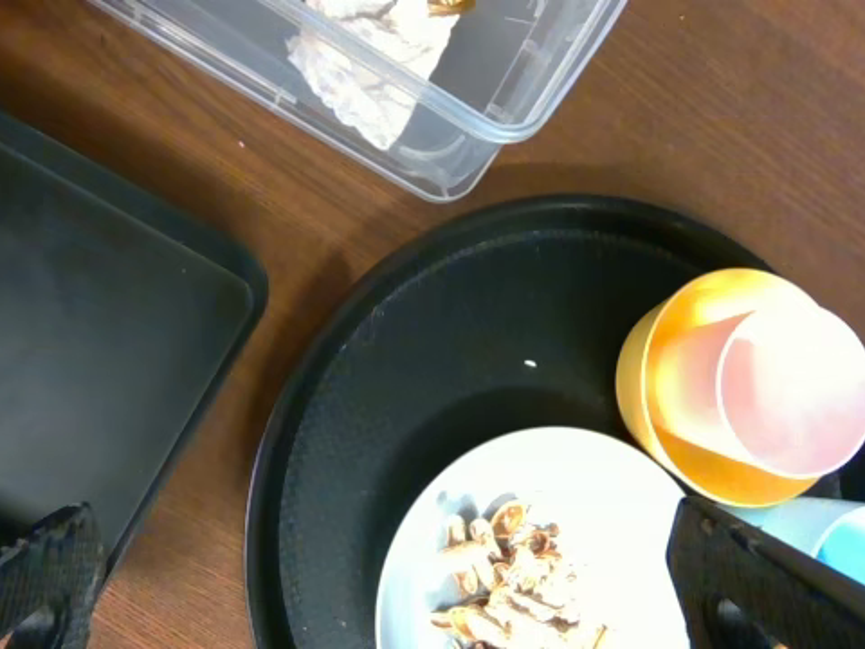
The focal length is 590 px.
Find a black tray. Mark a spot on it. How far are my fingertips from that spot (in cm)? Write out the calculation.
Where the fingertips would meet: pixel (384, 534), depth: about 9.5 cm
Black tray: pixel (527, 285), depth: about 33.0 cm
Forward = object depth - fingertip depth = 33.0 - 9.5 = 23.5 cm
Right of the fingertips: about 7.8 cm
Down from the fingertips: about -5.7 cm
Total distance = sqrt(forward^2 + right^2 + down^2) = sqrt(23.5^2 + 7.8^2 + (-5.7)^2) = 25.4 cm
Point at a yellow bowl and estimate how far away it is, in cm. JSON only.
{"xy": [727, 291], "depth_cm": 29.6}
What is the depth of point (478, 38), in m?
0.34
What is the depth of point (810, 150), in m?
0.37
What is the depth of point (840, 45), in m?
0.38
